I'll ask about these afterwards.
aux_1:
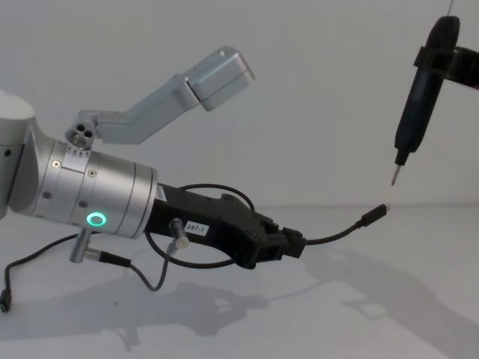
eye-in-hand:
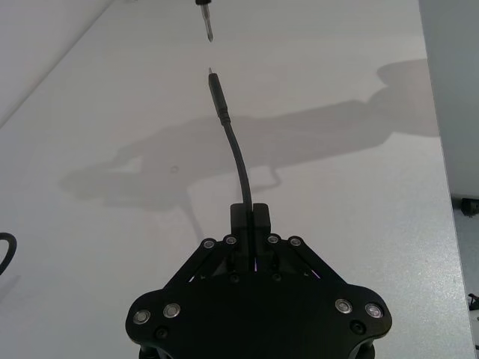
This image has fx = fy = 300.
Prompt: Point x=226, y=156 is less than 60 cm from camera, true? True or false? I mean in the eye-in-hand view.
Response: true

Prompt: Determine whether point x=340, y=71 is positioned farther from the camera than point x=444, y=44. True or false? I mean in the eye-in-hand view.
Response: false

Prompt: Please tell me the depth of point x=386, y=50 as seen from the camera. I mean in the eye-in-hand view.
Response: approximately 34.3 cm

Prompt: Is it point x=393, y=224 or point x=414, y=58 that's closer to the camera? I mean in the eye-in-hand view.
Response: point x=393, y=224

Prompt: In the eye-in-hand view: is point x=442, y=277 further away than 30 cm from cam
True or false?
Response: false

